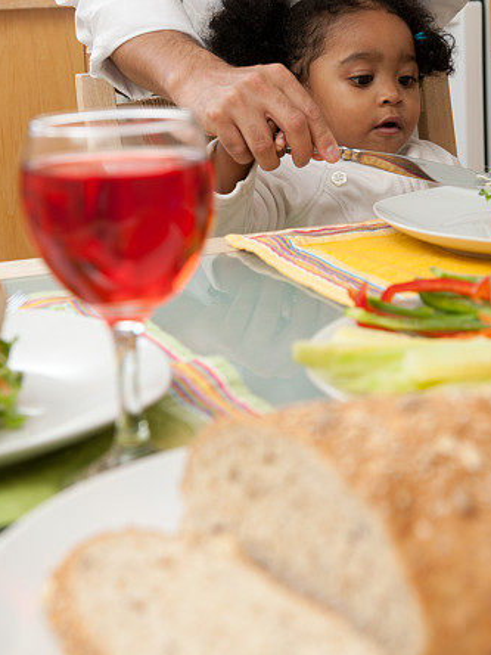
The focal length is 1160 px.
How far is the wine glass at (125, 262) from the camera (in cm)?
58.4
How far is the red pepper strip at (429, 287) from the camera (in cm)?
94.0
